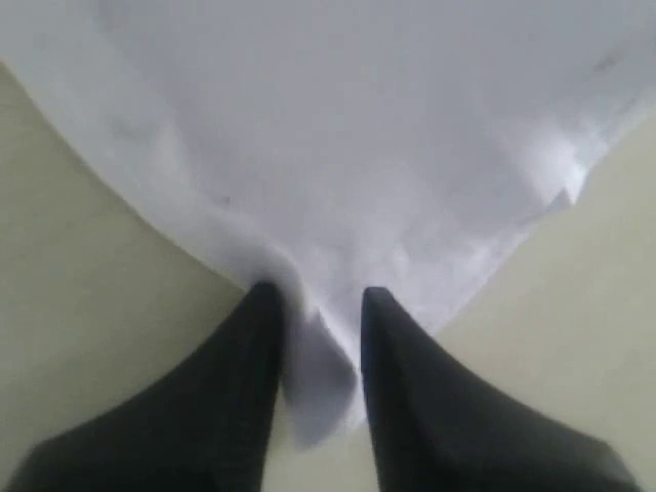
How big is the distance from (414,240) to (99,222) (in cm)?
8.1

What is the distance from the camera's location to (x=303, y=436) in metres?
0.127

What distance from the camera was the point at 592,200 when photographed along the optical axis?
0.528ft

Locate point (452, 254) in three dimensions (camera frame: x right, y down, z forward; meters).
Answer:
(0.036, 0.009, 0.145)

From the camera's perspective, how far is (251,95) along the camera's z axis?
115 millimetres

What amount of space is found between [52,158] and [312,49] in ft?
0.199

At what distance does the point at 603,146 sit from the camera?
0.533 ft

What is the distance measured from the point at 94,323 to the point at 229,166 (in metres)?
0.043

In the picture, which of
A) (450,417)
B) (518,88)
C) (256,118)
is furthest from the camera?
(518,88)

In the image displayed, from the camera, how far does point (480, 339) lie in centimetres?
14.5

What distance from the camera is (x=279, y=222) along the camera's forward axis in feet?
0.412

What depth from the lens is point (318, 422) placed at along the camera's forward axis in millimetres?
129

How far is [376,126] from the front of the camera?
133mm

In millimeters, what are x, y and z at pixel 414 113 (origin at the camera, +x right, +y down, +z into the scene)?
(24, -30, 137)

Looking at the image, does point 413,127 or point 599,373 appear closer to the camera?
point 413,127

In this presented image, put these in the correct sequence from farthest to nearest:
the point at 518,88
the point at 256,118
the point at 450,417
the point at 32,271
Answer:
the point at 518,88, the point at 256,118, the point at 32,271, the point at 450,417

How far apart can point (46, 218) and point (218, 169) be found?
0.119 feet

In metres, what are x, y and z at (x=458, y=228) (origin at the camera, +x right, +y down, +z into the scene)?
(0.038, 0.001, 0.146)

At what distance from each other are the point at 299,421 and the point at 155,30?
0.097 meters

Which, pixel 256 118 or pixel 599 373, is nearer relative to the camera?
pixel 256 118

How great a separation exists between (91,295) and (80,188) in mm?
21

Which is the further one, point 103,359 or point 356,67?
point 356,67

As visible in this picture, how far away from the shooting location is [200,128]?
11.2 centimetres
